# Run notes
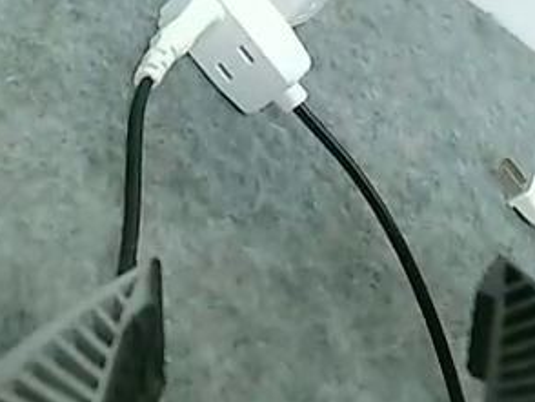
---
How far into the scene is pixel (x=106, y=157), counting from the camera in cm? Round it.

24

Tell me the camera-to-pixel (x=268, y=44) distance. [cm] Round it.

28

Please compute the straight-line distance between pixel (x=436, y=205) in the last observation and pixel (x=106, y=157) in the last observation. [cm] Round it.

18

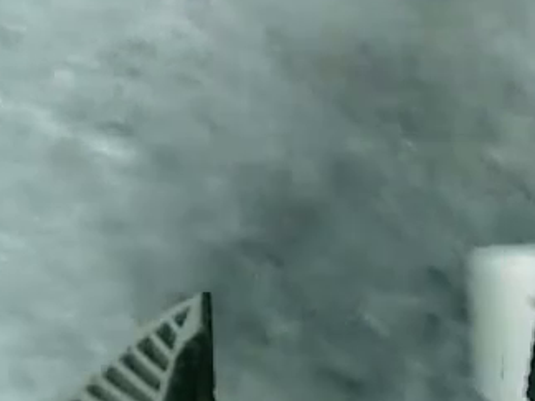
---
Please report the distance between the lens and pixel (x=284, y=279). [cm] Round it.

15

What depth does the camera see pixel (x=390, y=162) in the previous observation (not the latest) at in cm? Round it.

36

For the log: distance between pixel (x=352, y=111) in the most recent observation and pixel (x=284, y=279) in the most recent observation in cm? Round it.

4

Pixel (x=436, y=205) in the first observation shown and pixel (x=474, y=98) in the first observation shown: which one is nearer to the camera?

pixel (x=436, y=205) in the first observation shown

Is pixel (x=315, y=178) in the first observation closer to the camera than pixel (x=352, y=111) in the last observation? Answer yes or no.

No.

